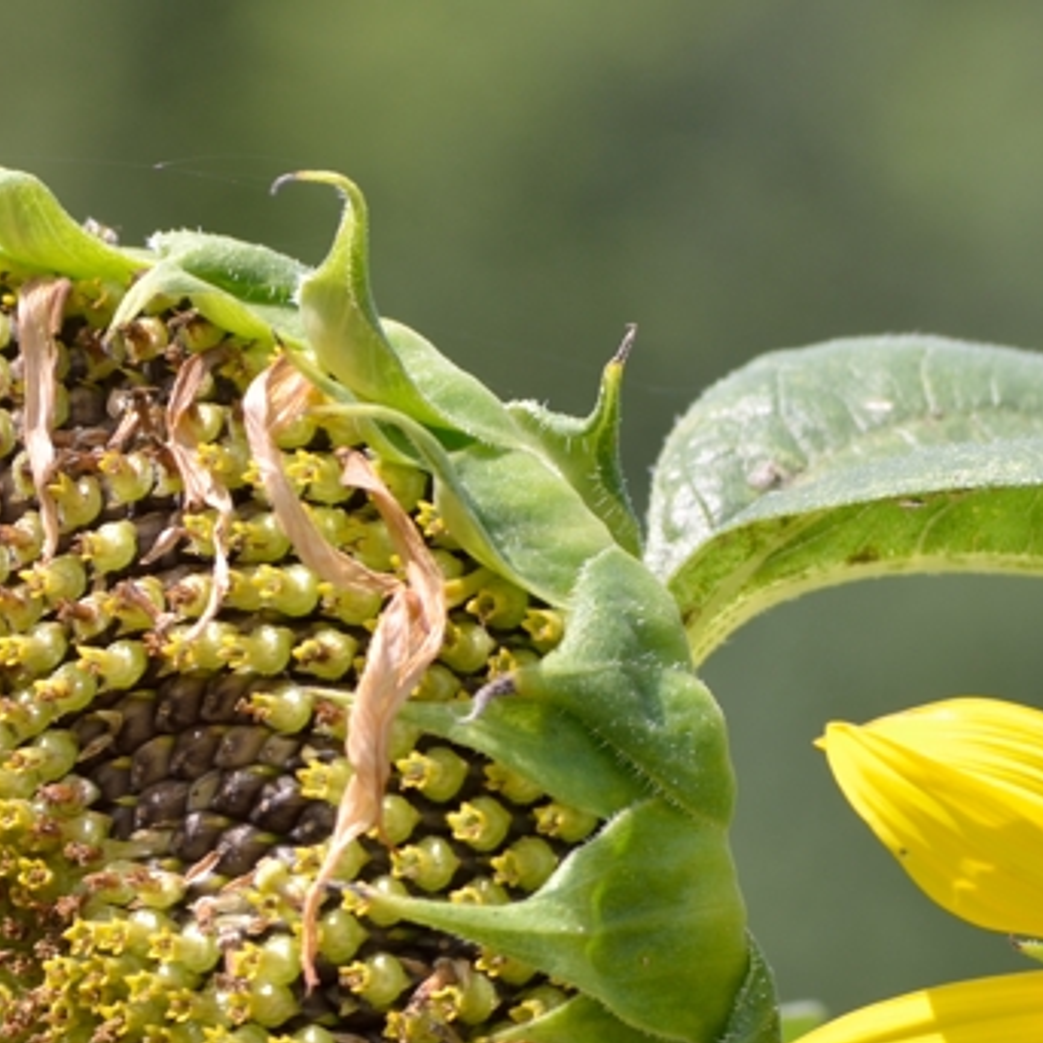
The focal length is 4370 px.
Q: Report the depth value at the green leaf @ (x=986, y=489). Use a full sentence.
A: The green leaf @ (x=986, y=489) lies at roughly 47.6 cm from the camera.
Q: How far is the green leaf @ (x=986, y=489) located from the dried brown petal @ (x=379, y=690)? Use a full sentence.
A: Measured in 3D, the distance from the green leaf @ (x=986, y=489) to the dried brown petal @ (x=379, y=690) is 7.1 cm.
